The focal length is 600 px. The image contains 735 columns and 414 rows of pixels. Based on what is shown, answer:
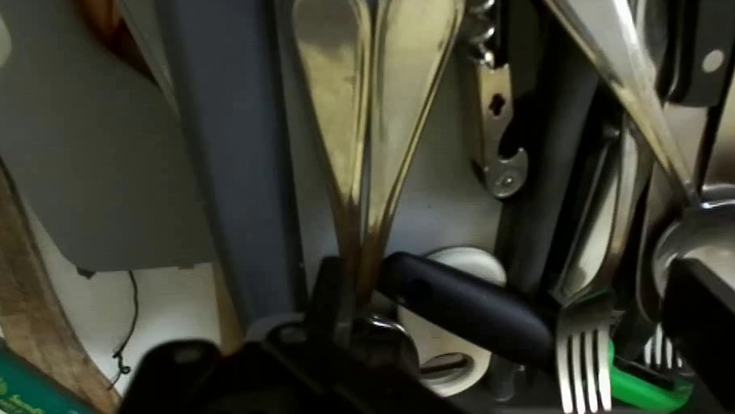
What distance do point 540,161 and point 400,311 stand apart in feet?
0.301

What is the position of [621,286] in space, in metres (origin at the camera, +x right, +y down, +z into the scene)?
(0.109, 0.034, 0.250)

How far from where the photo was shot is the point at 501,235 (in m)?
0.249

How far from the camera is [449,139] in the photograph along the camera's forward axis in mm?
213

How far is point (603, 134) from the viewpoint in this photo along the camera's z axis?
0.206 meters

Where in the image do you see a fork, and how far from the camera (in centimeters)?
[583,372], 25.0 centimeters

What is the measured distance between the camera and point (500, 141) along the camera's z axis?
19.9 centimetres

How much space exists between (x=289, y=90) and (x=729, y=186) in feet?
0.551

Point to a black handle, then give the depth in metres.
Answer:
(470, 309), 0.232 metres

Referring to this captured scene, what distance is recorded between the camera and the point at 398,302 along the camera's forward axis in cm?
23.8

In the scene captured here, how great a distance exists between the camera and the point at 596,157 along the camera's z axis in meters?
0.214

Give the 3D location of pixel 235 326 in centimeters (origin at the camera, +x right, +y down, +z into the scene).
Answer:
(-5.8, 5.3, 26.7)

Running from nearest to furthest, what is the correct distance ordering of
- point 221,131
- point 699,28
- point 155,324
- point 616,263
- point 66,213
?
point 221,131, point 699,28, point 66,213, point 616,263, point 155,324

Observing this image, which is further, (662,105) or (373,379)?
(662,105)

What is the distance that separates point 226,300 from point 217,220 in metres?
0.095

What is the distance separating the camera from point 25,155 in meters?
0.188

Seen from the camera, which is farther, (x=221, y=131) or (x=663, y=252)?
(x=663, y=252)

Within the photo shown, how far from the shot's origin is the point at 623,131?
0.653 feet

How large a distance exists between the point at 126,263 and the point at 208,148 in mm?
88
